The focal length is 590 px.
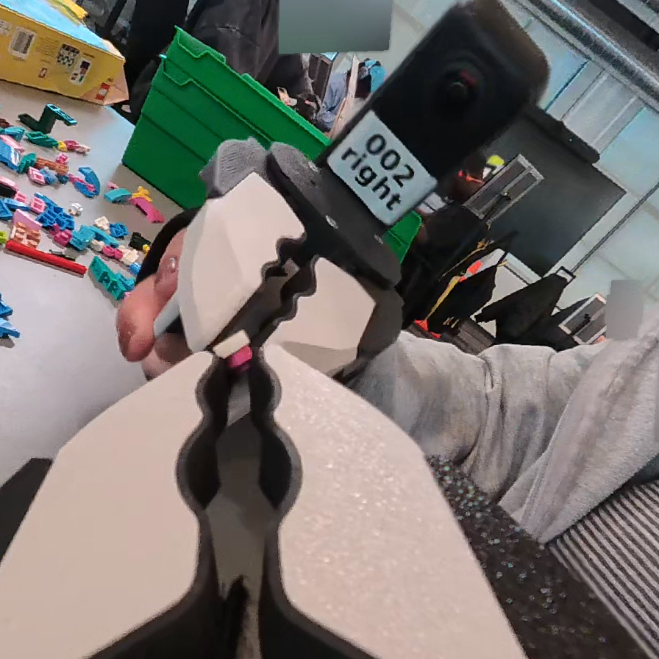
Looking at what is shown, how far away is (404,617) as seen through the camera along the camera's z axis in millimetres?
69

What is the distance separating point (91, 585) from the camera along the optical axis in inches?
2.59

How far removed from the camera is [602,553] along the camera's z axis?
270mm

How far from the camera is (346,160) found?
0.263 meters

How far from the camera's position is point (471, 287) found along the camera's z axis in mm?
3388

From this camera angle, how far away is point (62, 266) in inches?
12.71

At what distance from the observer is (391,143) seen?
0.251 meters

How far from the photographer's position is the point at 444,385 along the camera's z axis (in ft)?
1.231
